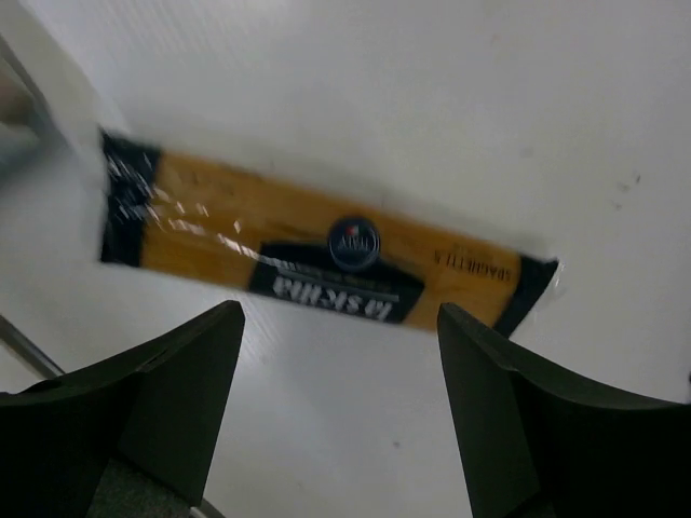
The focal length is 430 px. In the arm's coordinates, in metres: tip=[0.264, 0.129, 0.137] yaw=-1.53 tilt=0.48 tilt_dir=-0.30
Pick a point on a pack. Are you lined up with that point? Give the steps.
Pack: pixel (324, 259)
Spot straight below the gripper: (316, 219)
Error right in the image ~ 0.003 m
Error up in the image ~ -0.022 m
Image right, in the arm's axes = (cos(yaw), sin(yaw)) = (cos(-1.53), sin(-1.53)) = (0.041, -0.999)
Image up, in the arm's axes = (-sin(yaw), cos(yaw)) = (0.999, 0.041)
Move = error right * image right + error up * image up = 0.003 * (0.041, -0.999) + (-0.022) * (0.999, 0.041) = (-0.022, -0.004) m
Target = tip + move = (0.264, 0.129) + (-0.022, -0.004) = (0.242, 0.125) m
Distance to move = sqrt((-0.022)**2 + (-0.004)**2) = 0.022 m
Lined up (within 0.02 m)? 0.022 >= 0.02, so no
